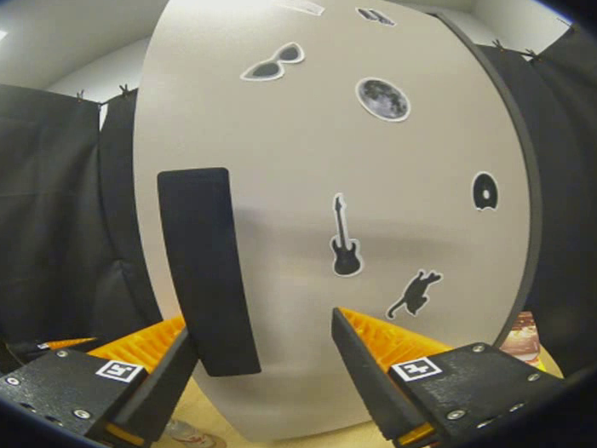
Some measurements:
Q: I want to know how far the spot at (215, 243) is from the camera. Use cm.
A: 10.5cm
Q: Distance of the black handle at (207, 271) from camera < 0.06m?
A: no
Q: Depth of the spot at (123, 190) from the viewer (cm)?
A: 60.3cm
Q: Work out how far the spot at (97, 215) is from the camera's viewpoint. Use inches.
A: 20.5in
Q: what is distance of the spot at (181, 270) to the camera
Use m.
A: 0.103m
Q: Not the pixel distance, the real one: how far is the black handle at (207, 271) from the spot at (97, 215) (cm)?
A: 60.7cm
